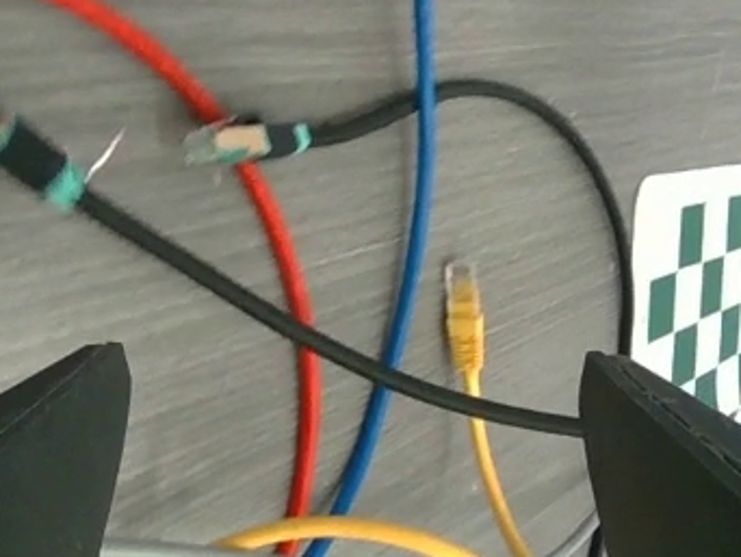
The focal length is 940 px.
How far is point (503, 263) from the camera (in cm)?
40.9
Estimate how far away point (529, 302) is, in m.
0.430
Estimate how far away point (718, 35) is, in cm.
56.5
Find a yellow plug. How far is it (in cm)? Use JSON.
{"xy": [460, 280], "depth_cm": 37.5}
